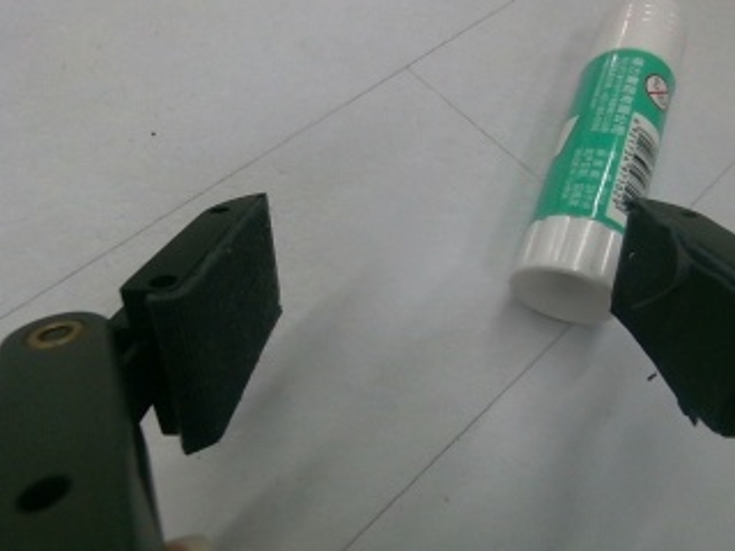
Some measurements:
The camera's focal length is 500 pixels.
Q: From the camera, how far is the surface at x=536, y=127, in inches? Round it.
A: 6 inches
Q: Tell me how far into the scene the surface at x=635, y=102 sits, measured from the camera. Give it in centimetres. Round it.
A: 12 centimetres
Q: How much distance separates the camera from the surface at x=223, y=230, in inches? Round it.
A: 3 inches
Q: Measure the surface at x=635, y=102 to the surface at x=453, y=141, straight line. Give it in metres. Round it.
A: 0.05 metres
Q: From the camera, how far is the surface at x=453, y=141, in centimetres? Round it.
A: 15 centimetres
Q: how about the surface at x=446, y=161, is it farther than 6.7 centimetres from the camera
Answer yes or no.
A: yes
